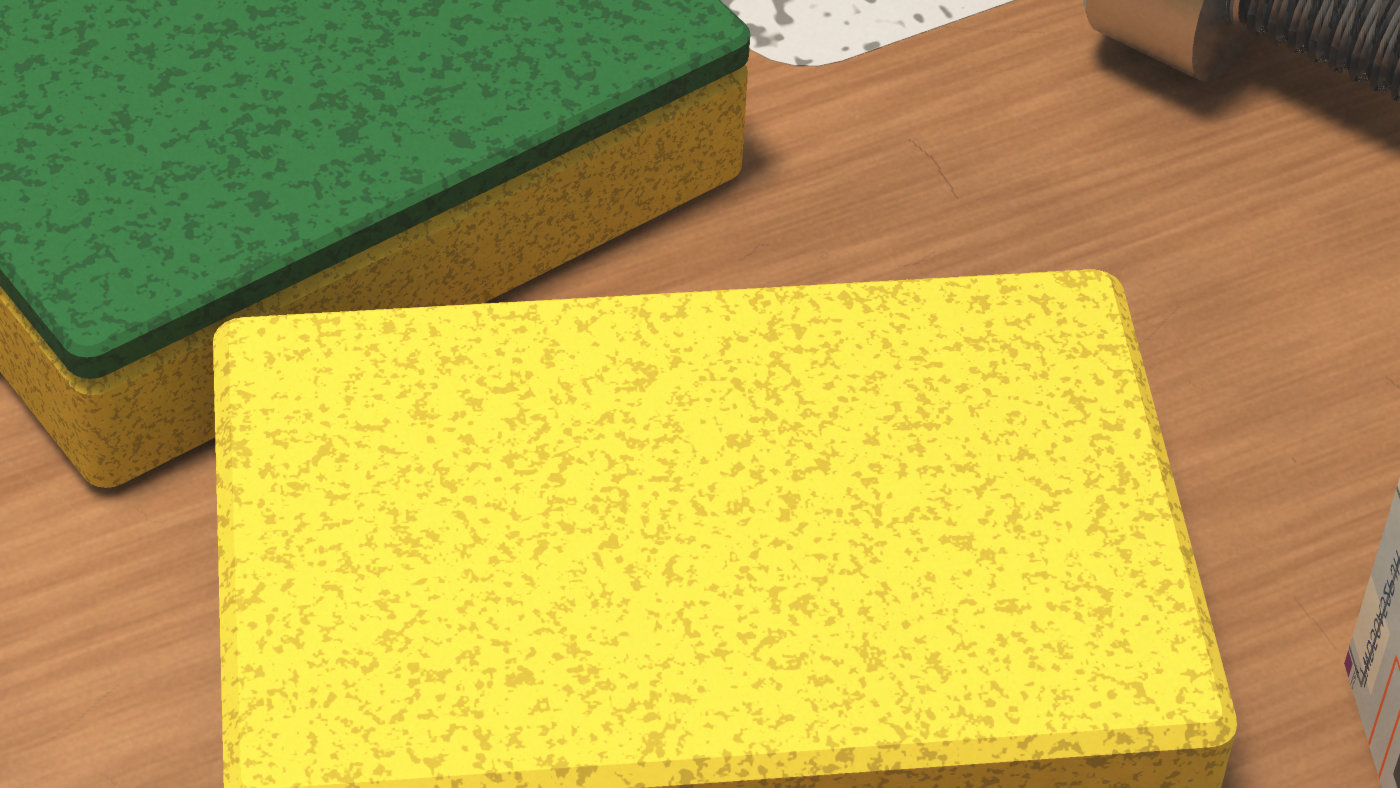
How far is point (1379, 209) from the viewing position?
48.2 centimetres

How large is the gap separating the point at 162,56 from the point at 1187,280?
14.3cm

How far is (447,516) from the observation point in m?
0.400

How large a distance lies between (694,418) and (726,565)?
0.023 m

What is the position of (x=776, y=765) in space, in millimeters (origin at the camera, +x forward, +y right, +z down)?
(379, 9, 41)

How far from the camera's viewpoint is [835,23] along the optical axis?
0.503 metres

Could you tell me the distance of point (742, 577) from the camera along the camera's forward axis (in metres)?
0.395

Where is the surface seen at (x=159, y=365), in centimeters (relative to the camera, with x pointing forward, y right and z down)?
(42.7, -6.8, -0.4)

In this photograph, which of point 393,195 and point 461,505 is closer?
point 461,505

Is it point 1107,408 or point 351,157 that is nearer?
point 1107,408

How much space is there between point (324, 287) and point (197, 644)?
4.9 centimetres

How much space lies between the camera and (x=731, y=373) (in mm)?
416

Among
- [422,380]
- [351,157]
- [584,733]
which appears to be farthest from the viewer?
[351,157]

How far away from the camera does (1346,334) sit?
466mm

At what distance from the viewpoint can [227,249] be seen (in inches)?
16.93

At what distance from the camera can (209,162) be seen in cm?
44.0

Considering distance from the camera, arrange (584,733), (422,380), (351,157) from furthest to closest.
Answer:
(351,157), (422,380), (584,733)

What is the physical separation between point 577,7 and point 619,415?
7.5 cm

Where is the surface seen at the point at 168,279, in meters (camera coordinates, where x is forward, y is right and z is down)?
(0.426, -0.066, -0.014)

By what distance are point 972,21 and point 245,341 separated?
13.9 centimetres

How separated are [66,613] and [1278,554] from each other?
0.507 feet

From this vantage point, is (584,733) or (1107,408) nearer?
(584,733)

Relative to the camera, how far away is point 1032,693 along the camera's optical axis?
0.386 metres
